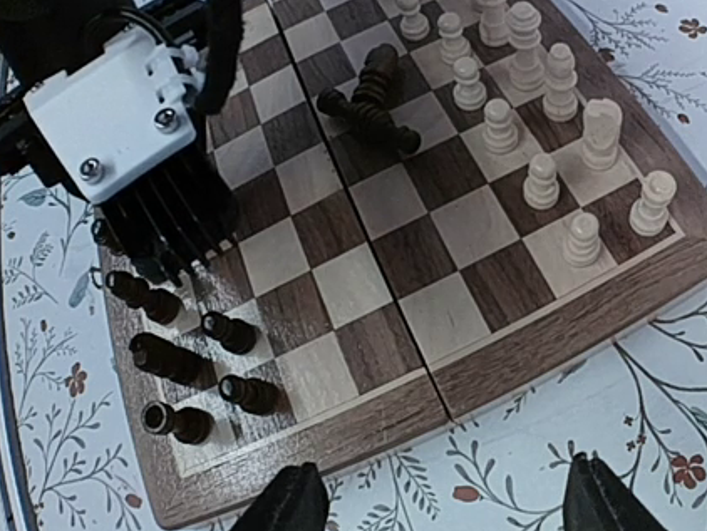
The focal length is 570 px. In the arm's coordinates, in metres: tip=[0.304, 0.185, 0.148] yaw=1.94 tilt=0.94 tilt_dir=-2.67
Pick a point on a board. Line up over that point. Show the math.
Board: at (409, 292)
Spot straight below the gripper: (493, 482)
Gap right in the picture: about -0.029 m
Gap up in the picture: about 0.079 m
Picture right, in the arm's axes = (cos(yaw), sin(yaw)) = (cos(1.94), sin(1.94)) = (-0.361, 0.933)
Picture up, in the arm's axes = (-sin(yaw), cos(yaw)) = (-0.933, -0.361)
Move = gap right * picture right + gap up * picture up = -0.029 * (-0.361, 0.933) + 0.079 * (-0.933, -0.361) = (-0.063, -0.056) m
Goal = tip + move = (0.304, 0.185) + (-0.063, -0.056) = (0.241, 0.129) m
Distance to move = sqrt((-0.063)^2 + (-0.056)^2) = 0.084 m
Lined up to begin with (within 0.02 m)? 0.084 >= 0.02, so no
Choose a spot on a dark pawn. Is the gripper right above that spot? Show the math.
Dark pawn: at (190, 426)
Spot straight below the gripper: (493, 482)
Gap right in the picture: about -0.123 m
Gap up in the picture: about 0.020 m
Picture right, in the arm's axes = (cos(yaw), sin(yaw)) = (cos(1.94), sin(1.94)) = (-0.361, 0.933)
Picture up, in the arm's axes = (-sin(yaw), cos(yaw)) = (-0.933, -0.361)
Move = gap right * picture right + gap up * picture up = -0.123 * (-0.361, 0.933) + 0.020 * (-0.933, -0.361) = (0.026, -0.122) m
Goal = tip + move = (0.304, 0.185) + (0.026, -0.122) = (0.330, 0.063) m
Distance to move = sqrt(0.026^2 + (-0.122)^2) = 0.125 m
Lined up (within 0.02 m)? 0.125 >= 0.02, so no
